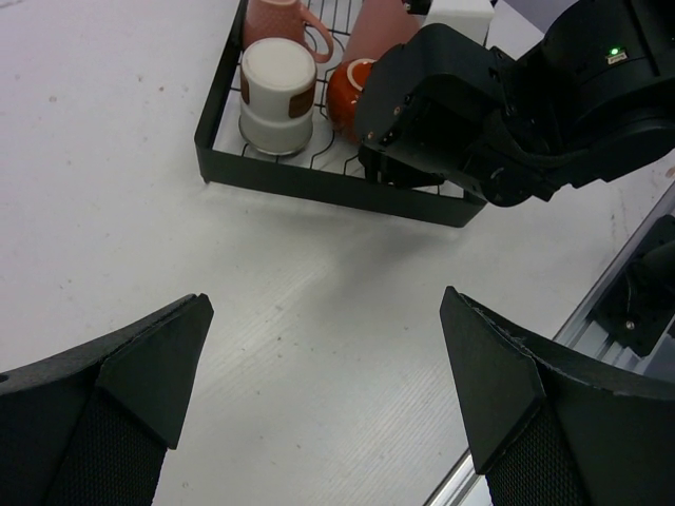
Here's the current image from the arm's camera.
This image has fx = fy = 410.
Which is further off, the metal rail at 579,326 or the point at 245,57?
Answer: the metal rail at 579,326
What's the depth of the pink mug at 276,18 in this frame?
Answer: 0.394 m
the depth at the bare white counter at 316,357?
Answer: 0.377 m
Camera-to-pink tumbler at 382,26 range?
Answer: 0.404 m
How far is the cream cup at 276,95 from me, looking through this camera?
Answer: 0.354 m
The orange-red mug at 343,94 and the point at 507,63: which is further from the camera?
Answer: the orange-red mug at 343,94
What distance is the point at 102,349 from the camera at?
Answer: 0.096 m
